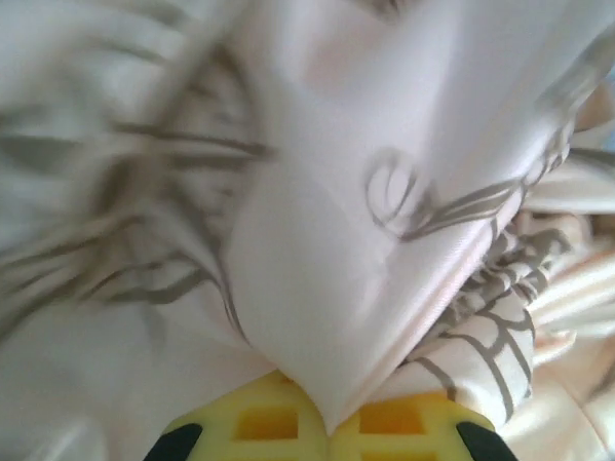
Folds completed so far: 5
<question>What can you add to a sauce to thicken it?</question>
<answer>A cornflour and water slurry</answer>
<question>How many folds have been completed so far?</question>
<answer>5 folds have been completed so far.</answer>
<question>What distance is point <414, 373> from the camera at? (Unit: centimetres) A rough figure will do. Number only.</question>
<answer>7</answer>
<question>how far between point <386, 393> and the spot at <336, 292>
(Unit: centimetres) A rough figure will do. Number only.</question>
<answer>2</answer>
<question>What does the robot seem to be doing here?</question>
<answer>Gripping and moving some fabric</answer>
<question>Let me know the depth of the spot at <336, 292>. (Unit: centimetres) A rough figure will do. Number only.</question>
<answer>7</answer>
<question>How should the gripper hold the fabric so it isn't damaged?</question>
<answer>Gently, without yanking it</answer>
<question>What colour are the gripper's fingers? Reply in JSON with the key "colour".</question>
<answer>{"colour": "yellow"}</answer>
